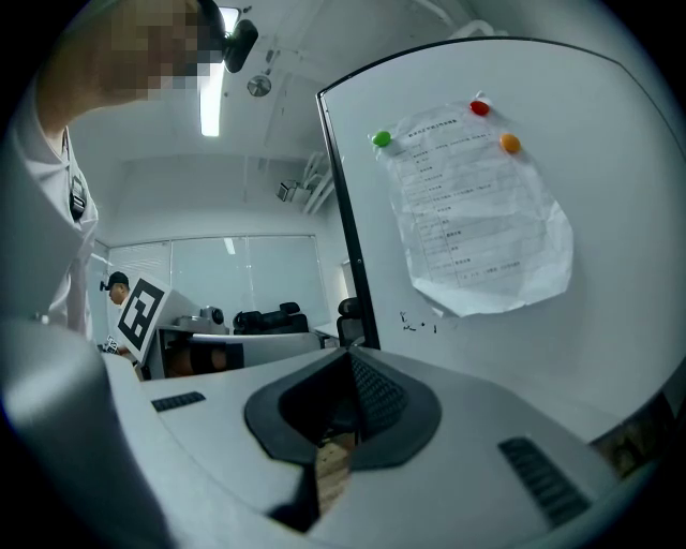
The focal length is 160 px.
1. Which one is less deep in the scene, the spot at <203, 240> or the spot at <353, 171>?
The spot at <353, 171> is the nearer one.
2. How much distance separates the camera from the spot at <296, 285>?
Maybe 2.57m.
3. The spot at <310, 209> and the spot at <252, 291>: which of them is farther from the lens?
The farther one is the spot at <310, 209>.
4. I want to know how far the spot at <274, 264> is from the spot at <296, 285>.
Around 0.49m, point to point.
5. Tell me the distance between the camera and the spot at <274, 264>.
2.46m, roughly.
